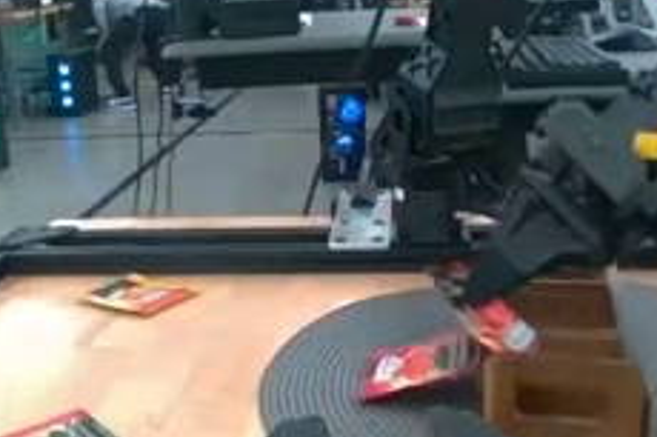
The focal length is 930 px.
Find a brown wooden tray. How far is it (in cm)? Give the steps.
Location: (575, 415)
Edge pixels: (481, 381), (644, 381)
Span in pixels = 644 - 481 = 163 px
True span ≈ 7.4 cm
Depth = focal length * true span / span in pixels = 930 * 7.4 / 163 = 42.2 cm
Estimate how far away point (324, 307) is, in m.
0.685
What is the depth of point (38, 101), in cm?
529.8
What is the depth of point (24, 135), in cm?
539.0
